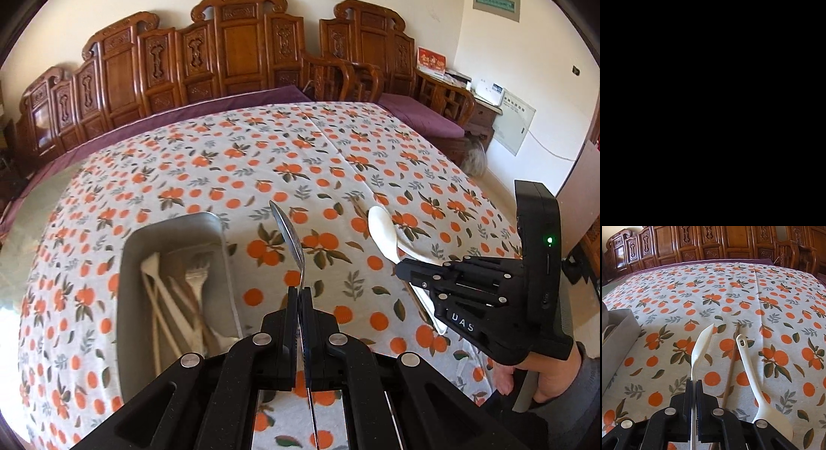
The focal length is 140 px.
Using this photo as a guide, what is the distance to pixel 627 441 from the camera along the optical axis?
0.141 ft

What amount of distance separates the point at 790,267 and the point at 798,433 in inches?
30.26

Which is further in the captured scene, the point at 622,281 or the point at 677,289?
the point at 622,281

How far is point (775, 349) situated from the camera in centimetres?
20.1

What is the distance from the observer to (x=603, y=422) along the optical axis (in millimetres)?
124

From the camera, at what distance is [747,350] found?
0.644 feet

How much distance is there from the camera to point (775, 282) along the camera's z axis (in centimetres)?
38.6

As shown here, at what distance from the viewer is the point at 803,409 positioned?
129 mm

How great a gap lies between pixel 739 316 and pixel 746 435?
0.741ft

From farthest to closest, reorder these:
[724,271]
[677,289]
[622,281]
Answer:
[622,281] > [724,271] > [677,289]

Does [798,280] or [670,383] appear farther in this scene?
[798,280]

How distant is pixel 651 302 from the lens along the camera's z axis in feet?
1.167

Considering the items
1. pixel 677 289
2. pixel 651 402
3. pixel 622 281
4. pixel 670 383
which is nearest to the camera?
pixel 651 402

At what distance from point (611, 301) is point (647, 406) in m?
0.518

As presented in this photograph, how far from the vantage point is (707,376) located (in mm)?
178

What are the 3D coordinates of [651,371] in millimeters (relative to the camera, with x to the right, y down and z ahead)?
(-93, 50, 189)

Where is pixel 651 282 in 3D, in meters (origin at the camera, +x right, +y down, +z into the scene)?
(-0.252, -0.239, 0.504)

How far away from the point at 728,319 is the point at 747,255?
107.1 centimetres

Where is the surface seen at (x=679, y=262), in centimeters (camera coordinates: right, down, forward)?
(-31.5, -76.3, 121.2)

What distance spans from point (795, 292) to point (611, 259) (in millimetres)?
2096

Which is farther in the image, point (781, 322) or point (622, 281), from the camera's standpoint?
point (622, 281)

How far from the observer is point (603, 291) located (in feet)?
2.104

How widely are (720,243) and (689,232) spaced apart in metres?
0.320
